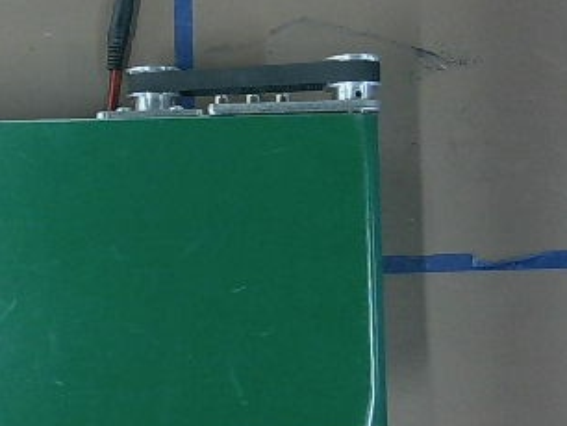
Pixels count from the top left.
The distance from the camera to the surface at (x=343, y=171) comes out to 40.3 centimetres.
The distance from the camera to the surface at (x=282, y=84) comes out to 40.7 centimetres.
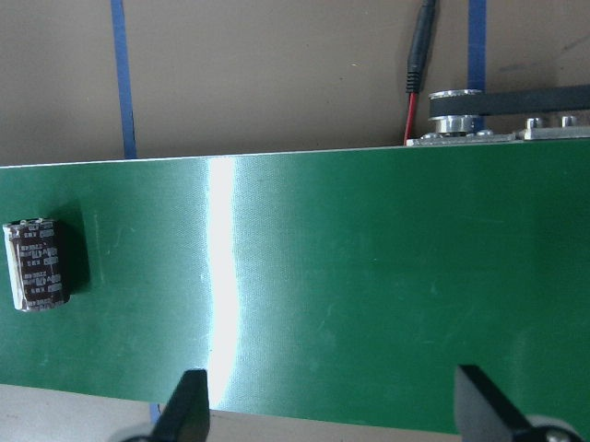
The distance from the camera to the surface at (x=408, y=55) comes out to 26.2 centimetres.
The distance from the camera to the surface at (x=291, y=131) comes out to 29.1 centimetres.
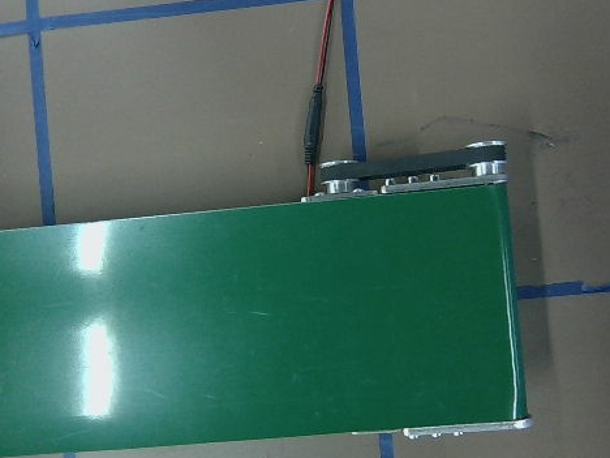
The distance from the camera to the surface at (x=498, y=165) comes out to 38.1 centimetres.
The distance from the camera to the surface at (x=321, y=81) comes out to 45.8 centimetres.
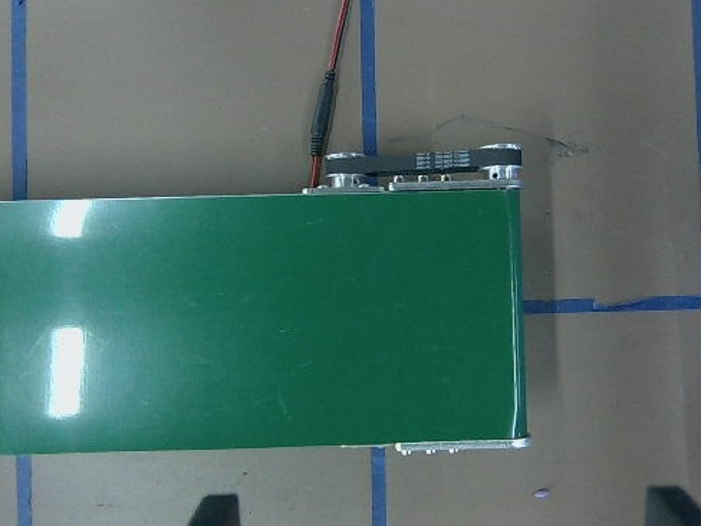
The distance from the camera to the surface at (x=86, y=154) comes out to 47.4 centimetres.
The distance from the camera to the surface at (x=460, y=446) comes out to 39.8 centimetres.
